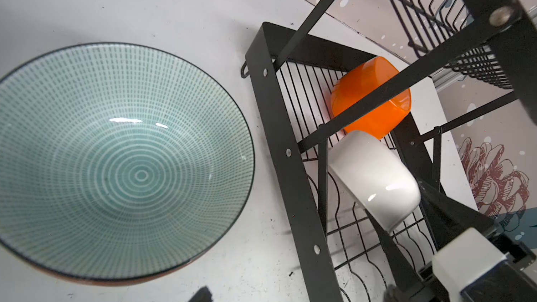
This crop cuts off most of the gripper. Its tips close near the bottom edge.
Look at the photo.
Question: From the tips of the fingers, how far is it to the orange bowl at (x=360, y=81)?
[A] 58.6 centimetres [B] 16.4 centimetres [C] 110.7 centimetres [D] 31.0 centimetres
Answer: D

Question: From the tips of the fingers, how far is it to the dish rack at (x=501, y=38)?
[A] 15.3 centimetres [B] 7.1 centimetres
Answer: A

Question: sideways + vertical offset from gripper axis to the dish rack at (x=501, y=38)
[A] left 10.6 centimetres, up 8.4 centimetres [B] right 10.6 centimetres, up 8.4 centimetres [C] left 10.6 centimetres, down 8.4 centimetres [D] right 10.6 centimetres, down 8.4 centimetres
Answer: B

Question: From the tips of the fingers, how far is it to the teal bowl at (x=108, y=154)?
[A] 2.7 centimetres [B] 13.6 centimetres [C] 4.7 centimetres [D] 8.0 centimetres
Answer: B

